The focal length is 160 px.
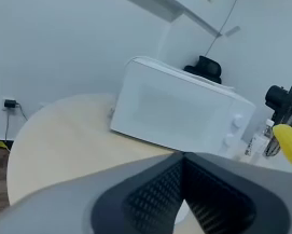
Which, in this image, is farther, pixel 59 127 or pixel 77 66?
pixel 77 66

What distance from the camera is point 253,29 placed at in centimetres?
132.6

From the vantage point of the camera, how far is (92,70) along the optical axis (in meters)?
1.215

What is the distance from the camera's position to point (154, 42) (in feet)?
4.436

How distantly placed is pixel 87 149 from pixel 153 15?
1.206 meters

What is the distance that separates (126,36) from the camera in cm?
119.3

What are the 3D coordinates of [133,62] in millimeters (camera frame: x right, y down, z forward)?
(-42, -163, 474)

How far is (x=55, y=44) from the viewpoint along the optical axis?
973 mm

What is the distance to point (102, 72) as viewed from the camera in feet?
4.156

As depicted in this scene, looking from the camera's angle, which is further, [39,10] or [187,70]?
[187,70]

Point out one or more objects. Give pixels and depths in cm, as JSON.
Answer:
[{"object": "corn cob", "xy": [291, 144], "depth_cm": 19.3}]

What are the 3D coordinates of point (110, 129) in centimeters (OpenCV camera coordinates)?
(-12.5, 4.7, 59.1)

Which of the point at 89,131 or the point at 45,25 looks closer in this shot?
the point at 89,131

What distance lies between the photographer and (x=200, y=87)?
0.482 m

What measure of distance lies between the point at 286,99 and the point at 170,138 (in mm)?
870

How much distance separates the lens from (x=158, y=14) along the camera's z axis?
3.978ft

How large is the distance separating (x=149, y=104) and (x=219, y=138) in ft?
0.908

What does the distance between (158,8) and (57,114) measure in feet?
3.860
